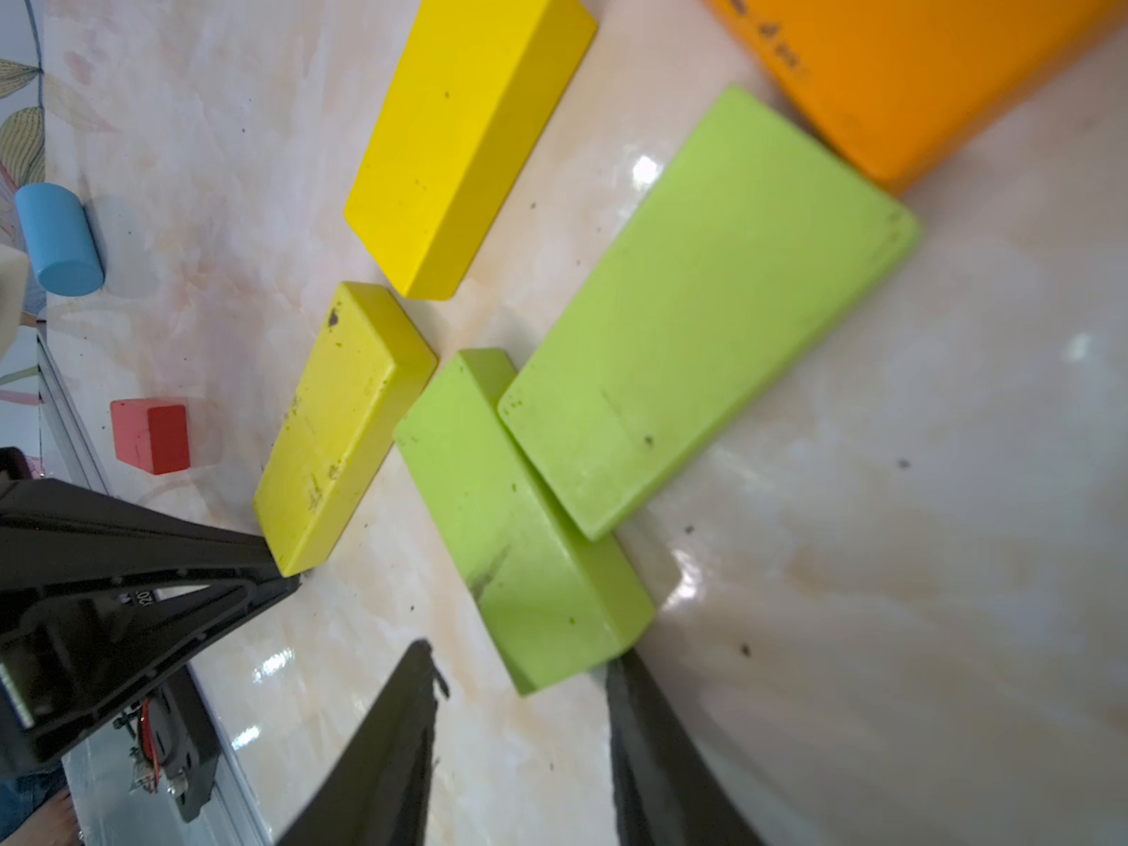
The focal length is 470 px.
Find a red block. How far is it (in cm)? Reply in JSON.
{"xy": [149, 436], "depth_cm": 21.7}
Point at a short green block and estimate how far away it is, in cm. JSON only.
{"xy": [518, 512], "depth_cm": 9.0}
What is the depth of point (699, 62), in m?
0.077
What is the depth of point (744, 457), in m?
0.080
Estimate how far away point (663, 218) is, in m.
0.069
